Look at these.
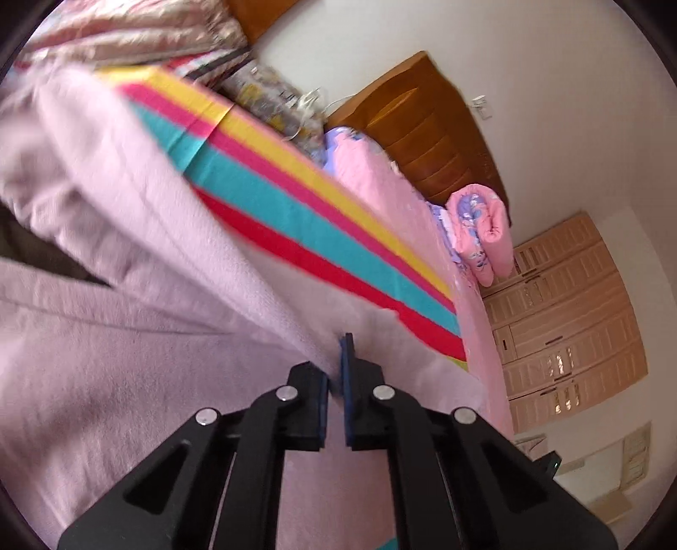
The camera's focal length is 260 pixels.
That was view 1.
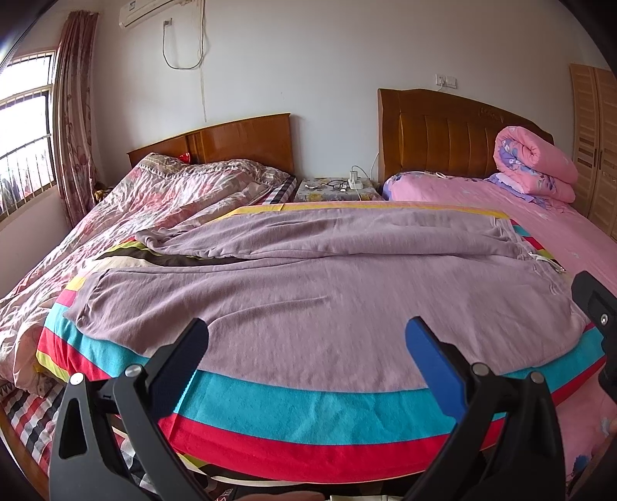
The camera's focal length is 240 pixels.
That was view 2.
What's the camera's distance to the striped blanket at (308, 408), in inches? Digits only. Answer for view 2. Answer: 7.7
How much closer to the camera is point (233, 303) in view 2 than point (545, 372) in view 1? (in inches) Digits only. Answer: 62.5
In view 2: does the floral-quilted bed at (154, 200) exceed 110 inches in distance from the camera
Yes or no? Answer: No.
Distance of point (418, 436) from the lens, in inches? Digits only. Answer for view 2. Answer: 6.0
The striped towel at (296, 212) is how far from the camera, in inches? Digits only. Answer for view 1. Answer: 11.6
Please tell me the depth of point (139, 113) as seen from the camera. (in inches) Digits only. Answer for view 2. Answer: 56.3
